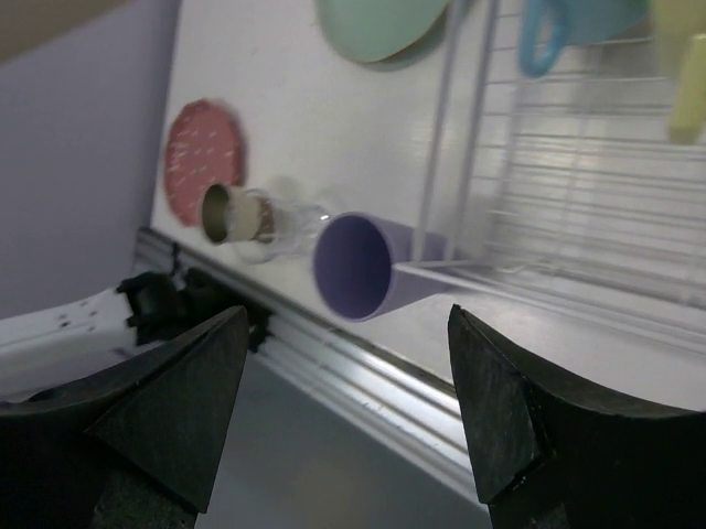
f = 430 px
1. how far forward must the claw go to be level with the yellow cup
Use a full sentence.
The forward distance from the fingertips along the gripper's axis to the yellow cup is 14.5 centimeters.
2. The gripper needs to line up with the yellow cup; what side-to-side move does that take? Use a full sentence.
The lateral shift required before the jaws line up with the yellow cup is 15.9 centimeters to the right.
